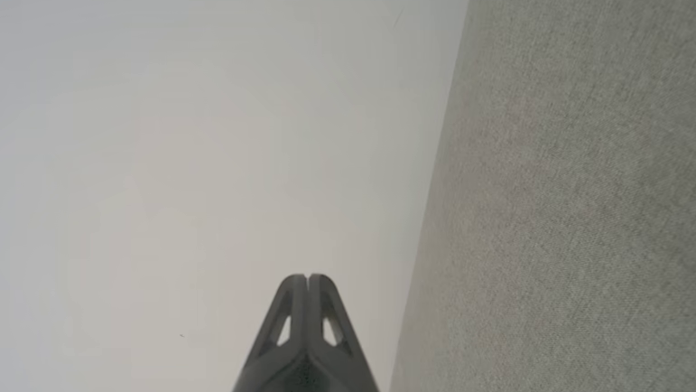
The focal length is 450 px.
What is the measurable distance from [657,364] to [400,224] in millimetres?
476

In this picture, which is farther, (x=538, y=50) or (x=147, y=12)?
(x=147, y=12)

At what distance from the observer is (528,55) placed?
0.239m

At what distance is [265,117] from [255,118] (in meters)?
0.013

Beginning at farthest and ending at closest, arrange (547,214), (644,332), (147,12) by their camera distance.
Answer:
1. (147,12)
2. (547,214)
3. (644,332)

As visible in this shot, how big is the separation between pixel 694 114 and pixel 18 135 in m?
0.606

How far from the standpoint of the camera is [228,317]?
2.053 ft

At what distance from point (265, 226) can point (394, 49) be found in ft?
0.889

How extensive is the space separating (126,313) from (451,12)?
1.896 feet

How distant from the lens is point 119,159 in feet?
1.708

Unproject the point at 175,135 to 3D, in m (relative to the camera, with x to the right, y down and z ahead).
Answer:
(-0.206, -0.073, 0.514)

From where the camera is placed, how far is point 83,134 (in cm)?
50.2

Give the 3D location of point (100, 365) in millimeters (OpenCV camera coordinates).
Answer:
(-372, 256, 625)

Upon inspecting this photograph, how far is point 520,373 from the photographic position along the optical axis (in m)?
0.235

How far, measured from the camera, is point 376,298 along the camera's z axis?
25.92 inches

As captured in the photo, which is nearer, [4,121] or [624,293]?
[624,293]

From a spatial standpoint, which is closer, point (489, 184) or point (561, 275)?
point (561, 275)

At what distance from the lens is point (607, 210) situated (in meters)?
0.179

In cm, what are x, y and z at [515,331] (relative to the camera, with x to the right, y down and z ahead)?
(8.7, 7.2, 24.1)

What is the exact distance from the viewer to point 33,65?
0.461 metres

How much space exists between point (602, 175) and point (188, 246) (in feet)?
1.647

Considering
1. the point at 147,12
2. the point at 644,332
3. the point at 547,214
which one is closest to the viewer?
the point at 644,332

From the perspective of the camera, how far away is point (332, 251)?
611 mm
